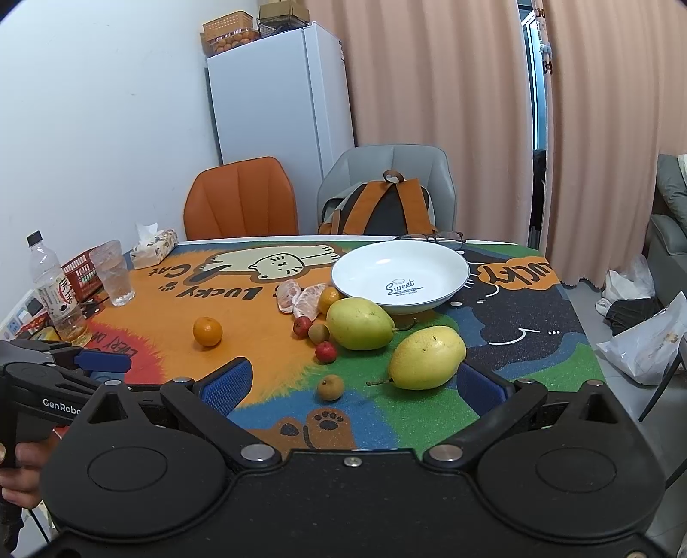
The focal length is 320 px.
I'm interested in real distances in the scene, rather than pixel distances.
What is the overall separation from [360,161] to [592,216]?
4.502 ft

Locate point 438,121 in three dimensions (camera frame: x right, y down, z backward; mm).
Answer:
(433, -828, -1445)

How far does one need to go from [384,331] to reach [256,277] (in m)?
0.321

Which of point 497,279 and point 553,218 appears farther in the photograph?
point 553,218

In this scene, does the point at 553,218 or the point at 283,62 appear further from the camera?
the point at 553,218

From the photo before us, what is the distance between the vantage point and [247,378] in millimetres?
124

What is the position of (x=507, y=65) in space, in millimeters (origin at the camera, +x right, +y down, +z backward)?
(786, -1112, -1203)

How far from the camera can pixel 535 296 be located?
0.432 meters

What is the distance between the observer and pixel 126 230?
0.888m

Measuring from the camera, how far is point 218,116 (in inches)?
47.50

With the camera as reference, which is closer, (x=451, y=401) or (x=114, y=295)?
(x=451, y=401)

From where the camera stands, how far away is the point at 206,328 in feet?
1.300

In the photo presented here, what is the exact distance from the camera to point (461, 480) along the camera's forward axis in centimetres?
4.8

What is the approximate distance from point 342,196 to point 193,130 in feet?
2.504

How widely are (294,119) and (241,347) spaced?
107.8cm

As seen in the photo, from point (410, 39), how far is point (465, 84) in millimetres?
368

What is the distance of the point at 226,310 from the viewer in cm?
49.1

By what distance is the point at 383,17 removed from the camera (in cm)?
121.5

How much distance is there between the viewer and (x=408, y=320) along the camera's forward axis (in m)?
0.420

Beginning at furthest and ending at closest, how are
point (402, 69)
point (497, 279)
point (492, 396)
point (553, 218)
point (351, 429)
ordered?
point (553, 218)
point (402, 69)
point (497, 279)
point (351, 429)
point (492, 396)

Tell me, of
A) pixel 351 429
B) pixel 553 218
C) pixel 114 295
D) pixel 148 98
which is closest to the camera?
pixel 351 429

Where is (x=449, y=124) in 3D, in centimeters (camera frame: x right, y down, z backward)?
(49.4, -81.8, -144.2)

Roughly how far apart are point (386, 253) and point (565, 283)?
1674mm
